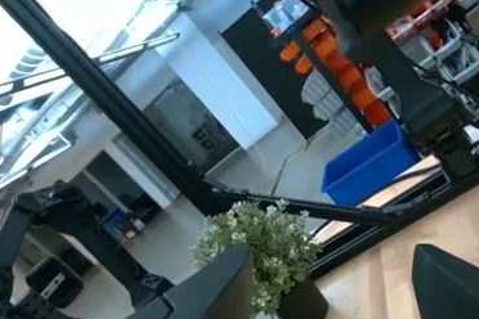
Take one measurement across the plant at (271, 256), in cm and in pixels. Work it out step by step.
Actual span ≈ 14.4 cm
Edge pixels: (224, 213), (299, 281)
Span in the image = √((299 - 224)² + (281 - 213)²) = 101 px
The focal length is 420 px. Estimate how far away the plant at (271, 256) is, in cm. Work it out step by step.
Depth = focal length × actual span / span in the image = 420 × 14.4 / 101 = 59.9 cm
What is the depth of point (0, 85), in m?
3.782
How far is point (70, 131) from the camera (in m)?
4.849
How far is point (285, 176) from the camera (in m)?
4.889
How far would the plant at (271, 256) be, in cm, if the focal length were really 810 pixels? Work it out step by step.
Depth = focal length × actual span / span in the image = 810 × 14.4 / 101 = 115.5 cm
